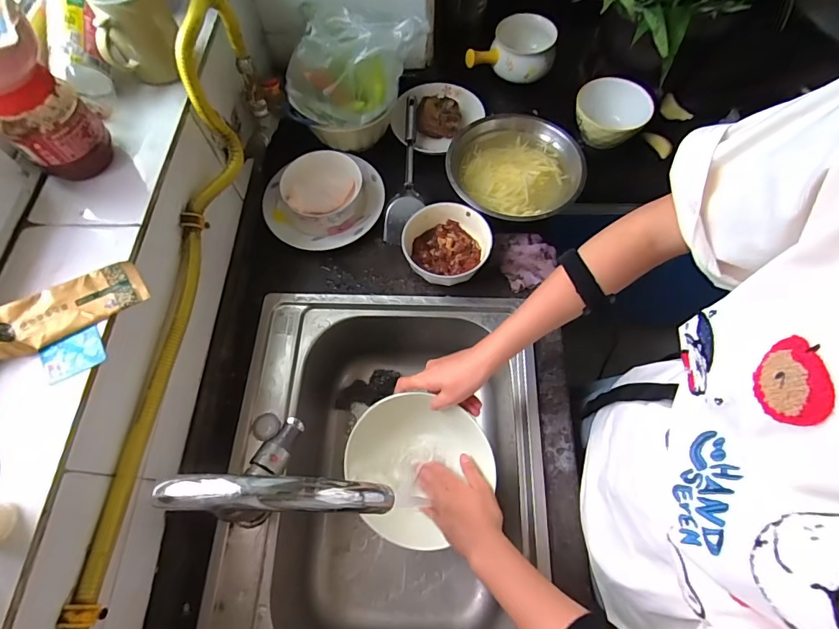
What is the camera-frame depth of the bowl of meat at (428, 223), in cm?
70.7
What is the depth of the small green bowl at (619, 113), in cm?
82.0
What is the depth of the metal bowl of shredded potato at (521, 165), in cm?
75.9
